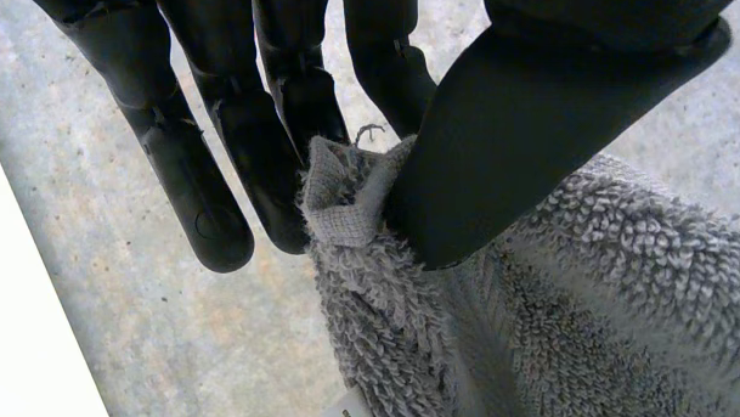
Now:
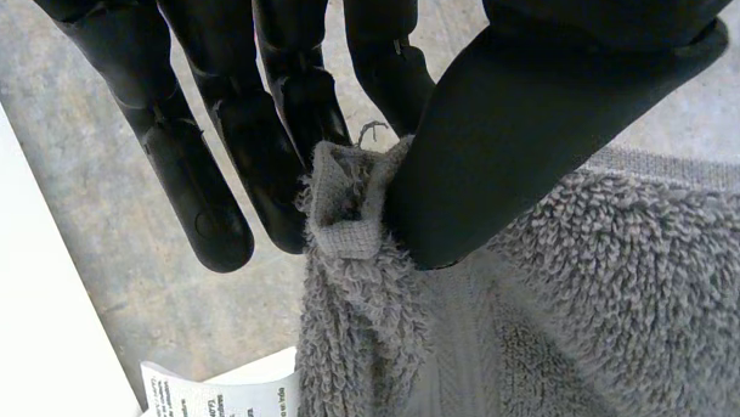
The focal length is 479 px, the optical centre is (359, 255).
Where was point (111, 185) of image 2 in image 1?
out of view
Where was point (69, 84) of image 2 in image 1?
[153, 352]
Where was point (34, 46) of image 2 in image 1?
[123, 323]
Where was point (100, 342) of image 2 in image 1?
out of view
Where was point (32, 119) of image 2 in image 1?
[120, 390]
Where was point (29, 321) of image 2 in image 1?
out of view
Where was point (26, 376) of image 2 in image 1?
out of view
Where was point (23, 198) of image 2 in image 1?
out of view
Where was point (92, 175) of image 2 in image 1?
out of view
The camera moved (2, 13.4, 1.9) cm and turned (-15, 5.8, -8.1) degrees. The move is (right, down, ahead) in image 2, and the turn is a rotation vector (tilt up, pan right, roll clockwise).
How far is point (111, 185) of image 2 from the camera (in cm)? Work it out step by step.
In image 1: out of view, so can't triangulate
Depth ~ 60.4 cm
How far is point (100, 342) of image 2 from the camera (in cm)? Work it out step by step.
In image 1: out of view, so can't triangulate
Depth ~ 58.8 cm
